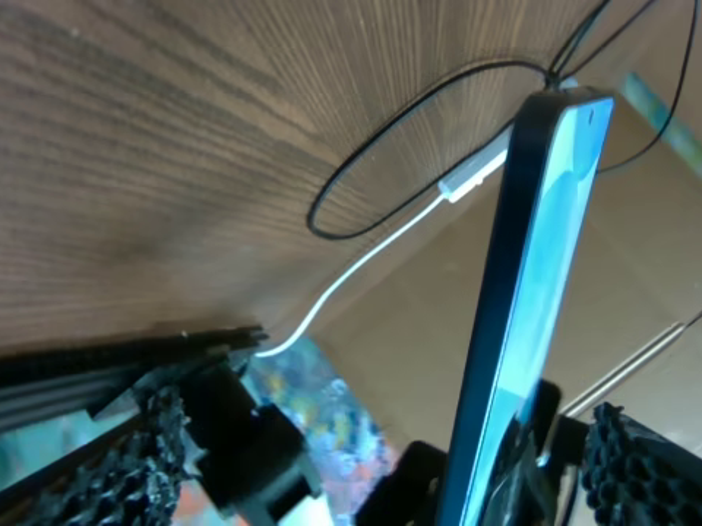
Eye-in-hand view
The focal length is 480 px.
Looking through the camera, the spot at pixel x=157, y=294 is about 0.32 m away.
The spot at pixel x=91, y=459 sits 0.07 m from the camera.
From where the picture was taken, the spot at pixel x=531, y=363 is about 0.14 m away.
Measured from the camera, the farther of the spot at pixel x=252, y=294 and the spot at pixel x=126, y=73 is the spot at pixel x=252, y=294.
